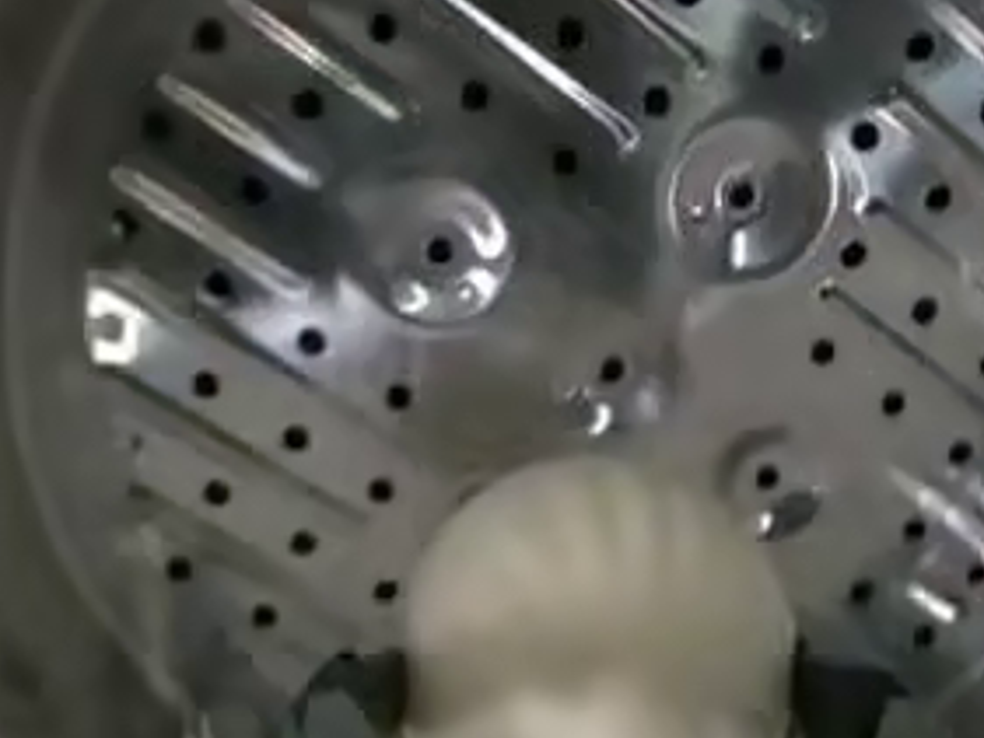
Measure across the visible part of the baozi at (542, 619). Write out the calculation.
Physical size ~ 7.8 cm
Opposite edges: (406, 616), (791, 625)
Size in pixels = sqrt((791 - 406)**2 + (625 - 616)**2) = 385 px
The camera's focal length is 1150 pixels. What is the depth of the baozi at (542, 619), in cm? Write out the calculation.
Depth = focal length * physical size / size in pixels = 1150 * 7.8 / 385 = 23.3 cm
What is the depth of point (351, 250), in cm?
26.6
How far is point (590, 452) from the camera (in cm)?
28.8
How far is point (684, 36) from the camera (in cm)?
25.7
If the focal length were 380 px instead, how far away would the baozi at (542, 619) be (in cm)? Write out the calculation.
Depth = focal length * physical size / size in pixels = 380 * 7.8 / 385 = 7.7 cm
